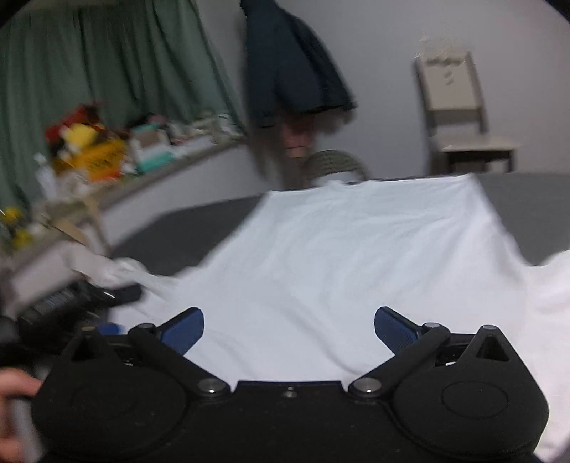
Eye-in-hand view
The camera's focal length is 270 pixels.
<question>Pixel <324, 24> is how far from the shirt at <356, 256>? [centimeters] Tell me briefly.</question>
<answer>The shirt at <356, 256> and pixel <324, 24> are 159 cm apart.</answer>
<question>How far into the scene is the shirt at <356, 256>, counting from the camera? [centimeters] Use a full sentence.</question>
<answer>The distance between the camera and the shirt at <356, 256> comes out to 33 cm.</answer>
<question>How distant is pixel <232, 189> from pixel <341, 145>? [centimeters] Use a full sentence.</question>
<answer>The direct distance between pixel <341, 145> and pixel <232, 189> works out to 78 cm.</answer>
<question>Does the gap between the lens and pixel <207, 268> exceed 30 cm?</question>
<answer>Yep</answer>
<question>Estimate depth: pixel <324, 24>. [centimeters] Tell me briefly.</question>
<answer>The distance from the camera to pixel <324, 24> is 116 cm.</answer>
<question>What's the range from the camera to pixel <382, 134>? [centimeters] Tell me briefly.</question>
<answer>Looking through the camera, pixel <382, 134> is about 148 cm away.</answer>
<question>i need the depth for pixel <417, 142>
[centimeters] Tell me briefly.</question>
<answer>In camera coordinates, pixel <417, 142> has a depth of 142 cm.</answer>
